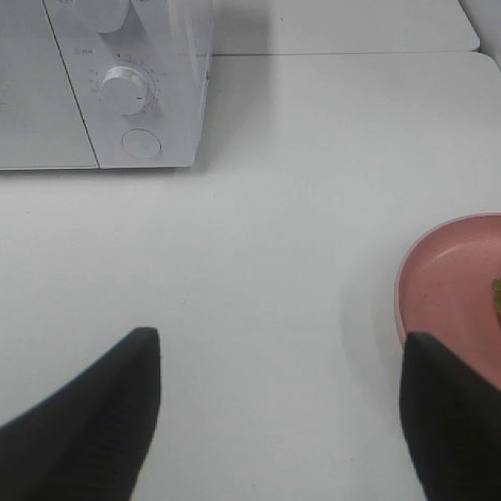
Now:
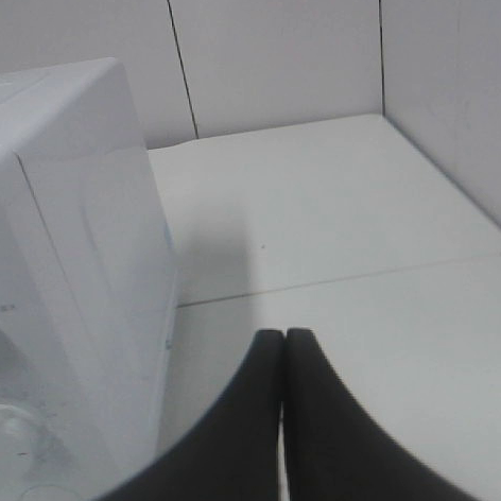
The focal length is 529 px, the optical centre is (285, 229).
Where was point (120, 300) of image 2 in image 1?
[190, 23]
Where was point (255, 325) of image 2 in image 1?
[271, 77]
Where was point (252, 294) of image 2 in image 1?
[270, 55]
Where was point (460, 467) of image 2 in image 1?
[396, 169]
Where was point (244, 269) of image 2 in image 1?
[265, 34]
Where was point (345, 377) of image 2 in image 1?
[333, 115]
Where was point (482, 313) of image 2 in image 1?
[440, 90]
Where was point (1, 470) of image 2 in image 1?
[124, 108]
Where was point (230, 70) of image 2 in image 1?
out of view
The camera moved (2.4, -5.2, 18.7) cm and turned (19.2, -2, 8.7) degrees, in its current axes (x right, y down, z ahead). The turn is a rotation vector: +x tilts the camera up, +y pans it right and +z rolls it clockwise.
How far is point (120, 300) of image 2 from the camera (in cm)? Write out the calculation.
Same point in image 1: (190, 23)
Lens distortion: small
With the camera's turn undone = (190, 23) rotated by (-19.2, 2, -8.7) degrees = (199, 224)
Parallax in x = 199 - 120 = 79 px
Pixels from centre = 199 - 285 = -86 px
Depth = (focal length * move right - pixels from centre * move ahead) / parallax = (529 * 2.4 - (-86) * 18.7) / 79 = (1269.6 - (-1608.2)) / 79 = 2877.8 / 79 = 36.4 cm
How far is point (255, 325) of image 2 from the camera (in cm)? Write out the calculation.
Same point in image 1: (271, 77)
Lens distortion: small
With the camera's turn undone = (271, 77) rotated by (-19.2, 2, -8.7) degrees = (281, 260)
Parallax in y = 260 - 325 = -65 px
Pixels from centre = 260 - 229 = 31 px
Depth = (focal length * move down - pixels from centre * move ahead) / parallax = (529 * (-5.2) - 31 * 18.7) / (-65) = (-2750.8 - 579.7) / (-65) = -3330.5 / (-65) = 51.2 cm
